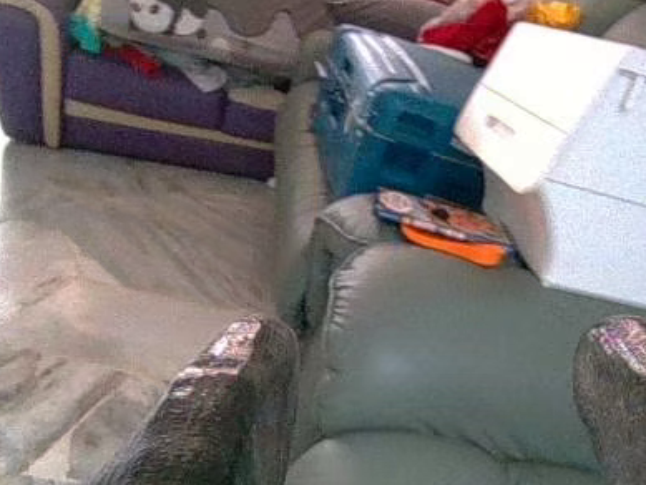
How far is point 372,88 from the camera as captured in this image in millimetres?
1106

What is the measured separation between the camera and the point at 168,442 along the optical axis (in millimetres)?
66

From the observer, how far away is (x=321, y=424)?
0.743 metres

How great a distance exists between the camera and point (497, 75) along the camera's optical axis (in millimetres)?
989

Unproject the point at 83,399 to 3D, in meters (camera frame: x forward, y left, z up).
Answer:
(1.284, 0.443, -0.294)

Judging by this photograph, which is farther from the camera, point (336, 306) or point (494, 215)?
point (494, 215)

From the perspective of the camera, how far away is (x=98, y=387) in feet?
4.327

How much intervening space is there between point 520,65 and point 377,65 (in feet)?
1.094

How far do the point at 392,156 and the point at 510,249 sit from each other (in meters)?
0.311

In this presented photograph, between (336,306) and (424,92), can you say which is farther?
(424,92)

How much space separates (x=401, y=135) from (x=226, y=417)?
104.9cm

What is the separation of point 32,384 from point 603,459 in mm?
1357

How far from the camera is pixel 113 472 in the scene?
6.5 cm

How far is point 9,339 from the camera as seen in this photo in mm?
1394

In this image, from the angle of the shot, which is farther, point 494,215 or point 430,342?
point 494,215

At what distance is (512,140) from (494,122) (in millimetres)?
76

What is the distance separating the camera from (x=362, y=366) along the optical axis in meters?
0.711

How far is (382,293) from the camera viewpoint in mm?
759

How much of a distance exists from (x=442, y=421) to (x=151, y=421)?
2.240 feet

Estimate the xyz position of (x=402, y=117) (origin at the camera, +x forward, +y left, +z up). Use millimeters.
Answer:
(1085, -129, 197)

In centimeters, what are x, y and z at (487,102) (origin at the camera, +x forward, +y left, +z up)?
(99.0, -24.2, 20.4)
